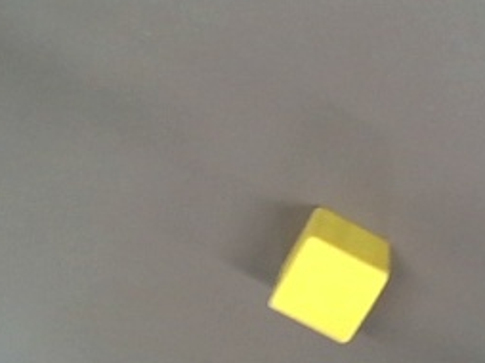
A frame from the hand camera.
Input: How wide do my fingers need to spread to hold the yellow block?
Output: 5.4 centimeters
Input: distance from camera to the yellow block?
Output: 40.3 centimeters
